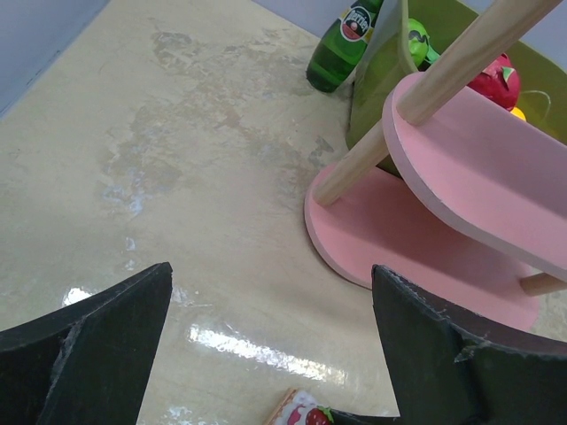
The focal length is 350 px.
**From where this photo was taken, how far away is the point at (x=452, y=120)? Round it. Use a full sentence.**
Along the camera's viewing axis, the point at (x=452, y=120) is 13 inches out.

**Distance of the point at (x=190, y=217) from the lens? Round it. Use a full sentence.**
In this image, the depth of the point at (x=190, y=217) is roughly 15 inches.

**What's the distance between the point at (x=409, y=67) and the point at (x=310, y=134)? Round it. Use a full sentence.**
The actual distance between the point at (x=409, y=67) and the point at (x=310, y=134) is close to 7 inches.

